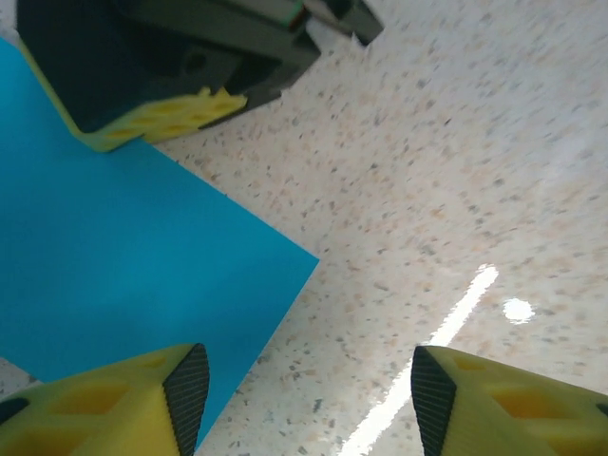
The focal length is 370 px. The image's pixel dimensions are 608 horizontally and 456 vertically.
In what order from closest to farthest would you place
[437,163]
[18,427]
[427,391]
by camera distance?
[18,427] < [427,391] < [437,163]

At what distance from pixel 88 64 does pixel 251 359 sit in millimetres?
109

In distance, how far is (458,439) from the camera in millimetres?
69

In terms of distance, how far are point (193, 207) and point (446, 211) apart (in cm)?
10.9

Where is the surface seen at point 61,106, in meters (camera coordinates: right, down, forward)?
(-0.071, -0.035, 0.106)

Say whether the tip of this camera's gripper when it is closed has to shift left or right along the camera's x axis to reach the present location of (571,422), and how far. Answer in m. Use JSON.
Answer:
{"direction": "right", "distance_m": 0.041}

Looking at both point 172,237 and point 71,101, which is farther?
point 172,237

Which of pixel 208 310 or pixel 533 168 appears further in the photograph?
pixel 533 168

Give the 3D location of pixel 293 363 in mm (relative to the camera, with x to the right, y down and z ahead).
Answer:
(-4, 55, 150)

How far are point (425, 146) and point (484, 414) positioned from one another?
0.130 m

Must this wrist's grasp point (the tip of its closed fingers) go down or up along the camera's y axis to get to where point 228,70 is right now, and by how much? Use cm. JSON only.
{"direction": "up", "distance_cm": 7.8}

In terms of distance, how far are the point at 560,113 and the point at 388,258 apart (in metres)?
0.112

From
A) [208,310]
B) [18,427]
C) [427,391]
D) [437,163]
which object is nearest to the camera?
[18,427]

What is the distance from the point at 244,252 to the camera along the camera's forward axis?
5.64 inches

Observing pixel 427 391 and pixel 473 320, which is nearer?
pixel 427 391

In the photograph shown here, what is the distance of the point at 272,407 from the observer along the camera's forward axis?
0.147m

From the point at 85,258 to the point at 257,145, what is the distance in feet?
0.272

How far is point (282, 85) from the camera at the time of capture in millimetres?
121

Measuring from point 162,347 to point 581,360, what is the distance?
0.580 ft

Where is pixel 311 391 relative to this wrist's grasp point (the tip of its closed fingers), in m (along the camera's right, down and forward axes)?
(0.002, 0.032, 0.056)

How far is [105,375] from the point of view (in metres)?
0.072

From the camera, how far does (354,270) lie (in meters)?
0.157

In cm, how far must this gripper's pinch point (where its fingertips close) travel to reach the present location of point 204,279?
6.5

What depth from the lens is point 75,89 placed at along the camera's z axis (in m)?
0.100

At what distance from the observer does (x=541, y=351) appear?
0.159 m

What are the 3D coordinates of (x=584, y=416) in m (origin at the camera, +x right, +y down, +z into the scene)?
(0.045, 0.030, 0.059)

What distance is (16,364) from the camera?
0.459ft
